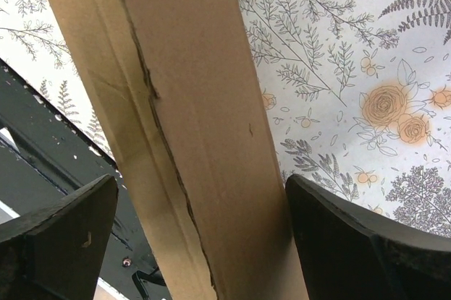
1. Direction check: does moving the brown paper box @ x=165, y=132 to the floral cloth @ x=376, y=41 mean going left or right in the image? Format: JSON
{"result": "right"}
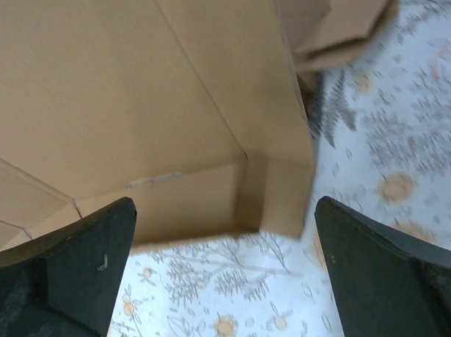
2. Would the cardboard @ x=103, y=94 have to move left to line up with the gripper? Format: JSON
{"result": false}
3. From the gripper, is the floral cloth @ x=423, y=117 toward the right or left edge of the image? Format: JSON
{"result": "right"}
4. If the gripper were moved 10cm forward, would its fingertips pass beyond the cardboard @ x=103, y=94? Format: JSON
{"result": true}
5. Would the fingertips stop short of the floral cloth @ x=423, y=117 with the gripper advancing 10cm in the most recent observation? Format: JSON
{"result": false}
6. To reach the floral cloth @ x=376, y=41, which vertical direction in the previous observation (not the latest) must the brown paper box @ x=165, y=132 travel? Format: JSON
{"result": "up"}
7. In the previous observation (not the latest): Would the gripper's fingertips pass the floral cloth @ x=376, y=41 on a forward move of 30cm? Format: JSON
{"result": true}
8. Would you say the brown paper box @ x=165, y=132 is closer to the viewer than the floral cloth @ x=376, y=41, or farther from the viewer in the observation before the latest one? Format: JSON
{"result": "closer"}
